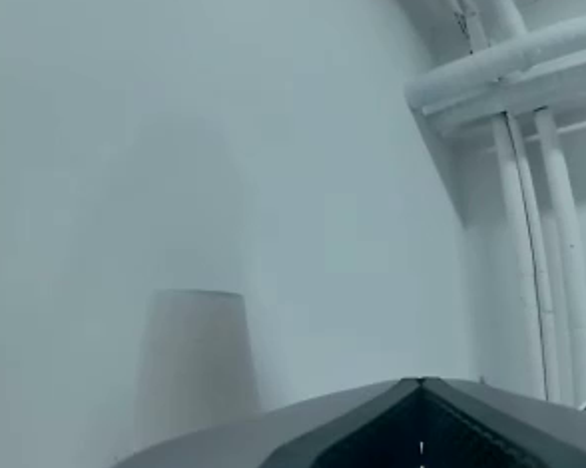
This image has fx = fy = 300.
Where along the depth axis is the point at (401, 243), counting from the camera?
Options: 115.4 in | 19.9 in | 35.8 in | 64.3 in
35.8 in
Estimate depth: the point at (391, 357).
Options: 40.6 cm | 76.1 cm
76.1 cm
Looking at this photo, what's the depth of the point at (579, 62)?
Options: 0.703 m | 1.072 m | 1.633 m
0.703 m
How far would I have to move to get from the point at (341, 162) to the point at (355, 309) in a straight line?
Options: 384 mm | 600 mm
384 mm
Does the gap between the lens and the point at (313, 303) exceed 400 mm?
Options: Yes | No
Yes
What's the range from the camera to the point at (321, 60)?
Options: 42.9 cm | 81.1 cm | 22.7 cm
81.1 cm
